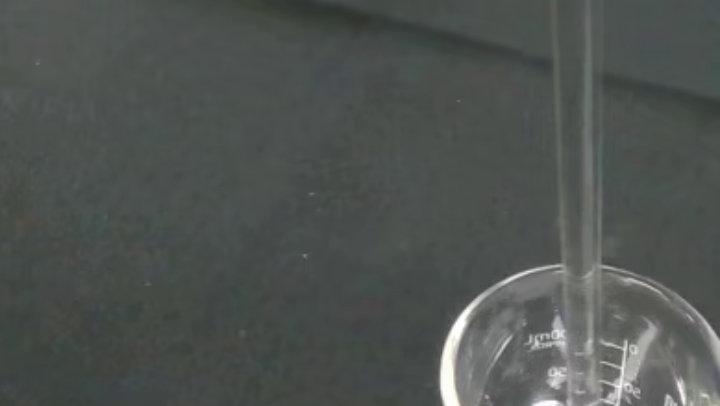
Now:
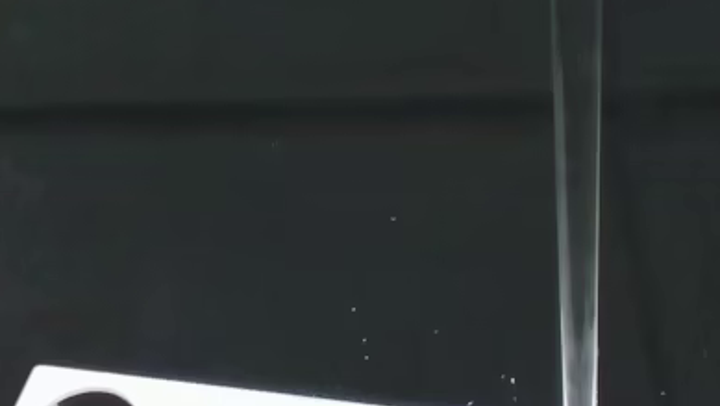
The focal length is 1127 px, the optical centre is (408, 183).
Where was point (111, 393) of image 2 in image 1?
out of view
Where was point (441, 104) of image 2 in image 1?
out of view
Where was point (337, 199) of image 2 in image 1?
out of view
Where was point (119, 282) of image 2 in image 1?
out of view
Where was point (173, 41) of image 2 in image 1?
out of view
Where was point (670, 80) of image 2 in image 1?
out of view
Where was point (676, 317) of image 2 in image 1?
out of view
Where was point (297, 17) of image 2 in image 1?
out of view
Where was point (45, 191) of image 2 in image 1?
out of view
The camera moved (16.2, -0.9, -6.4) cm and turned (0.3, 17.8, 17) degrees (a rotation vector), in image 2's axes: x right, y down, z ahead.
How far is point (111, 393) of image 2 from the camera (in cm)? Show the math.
Same point in image 1: out of view, so can't triangulate
Depth by eye ≈ 33.4 cm
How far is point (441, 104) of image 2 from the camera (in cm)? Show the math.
Same point in image 1: out of view, so can't triangulate
Depth by eye ≈ 55.1 cm
